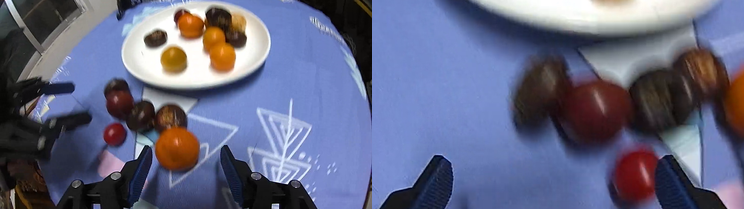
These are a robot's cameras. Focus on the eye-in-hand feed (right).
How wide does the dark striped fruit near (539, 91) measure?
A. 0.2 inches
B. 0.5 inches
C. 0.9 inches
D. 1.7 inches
C.
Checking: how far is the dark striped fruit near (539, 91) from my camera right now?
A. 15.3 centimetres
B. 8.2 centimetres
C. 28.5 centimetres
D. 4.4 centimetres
A.
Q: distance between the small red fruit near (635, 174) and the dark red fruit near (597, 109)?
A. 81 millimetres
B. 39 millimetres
B.
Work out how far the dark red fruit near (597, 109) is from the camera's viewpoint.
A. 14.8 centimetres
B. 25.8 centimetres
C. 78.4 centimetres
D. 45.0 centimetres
A.
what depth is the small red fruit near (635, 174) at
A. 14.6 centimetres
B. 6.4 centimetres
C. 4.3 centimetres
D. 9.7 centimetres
A.
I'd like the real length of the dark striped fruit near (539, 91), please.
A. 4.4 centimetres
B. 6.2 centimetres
A.
